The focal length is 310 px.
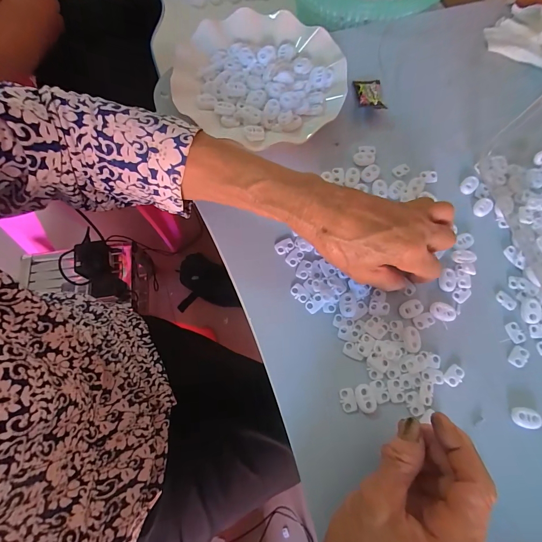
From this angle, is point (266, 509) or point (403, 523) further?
point (266, 509)

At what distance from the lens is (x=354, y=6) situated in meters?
0.39

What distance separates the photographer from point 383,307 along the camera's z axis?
0.28m

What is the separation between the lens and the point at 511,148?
0.32 m

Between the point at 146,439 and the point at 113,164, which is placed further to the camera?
the point at 146,439

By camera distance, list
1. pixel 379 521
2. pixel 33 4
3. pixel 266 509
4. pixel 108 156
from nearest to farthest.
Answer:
pixel 379 521 → pixel 108 156 → pixel 33 4 → pixel 266 509

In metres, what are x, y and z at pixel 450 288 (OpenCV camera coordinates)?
(0.164, 0.016, 0.284)

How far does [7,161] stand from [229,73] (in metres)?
0.23

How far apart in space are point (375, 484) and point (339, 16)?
0.52m

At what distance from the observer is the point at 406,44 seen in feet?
1.27

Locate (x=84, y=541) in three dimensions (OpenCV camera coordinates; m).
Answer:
(-0.135, 0.195, 0.224)

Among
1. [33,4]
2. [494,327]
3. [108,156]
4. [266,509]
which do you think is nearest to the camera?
[108,156]

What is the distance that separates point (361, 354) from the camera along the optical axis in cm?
26.5

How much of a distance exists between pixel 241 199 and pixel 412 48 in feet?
1.08

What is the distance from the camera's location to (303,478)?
0.24 metres

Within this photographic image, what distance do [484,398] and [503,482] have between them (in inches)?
2.36

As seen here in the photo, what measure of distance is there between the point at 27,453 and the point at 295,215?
0.25 meters

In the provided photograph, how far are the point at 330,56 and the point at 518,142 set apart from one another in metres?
0.22

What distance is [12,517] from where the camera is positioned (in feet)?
0.65

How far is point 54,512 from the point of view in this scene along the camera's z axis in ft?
0.73

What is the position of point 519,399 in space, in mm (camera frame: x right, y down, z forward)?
(205, 106, 256)

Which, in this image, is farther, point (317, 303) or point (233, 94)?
point (233, 94)

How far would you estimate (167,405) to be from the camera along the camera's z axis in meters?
0.36
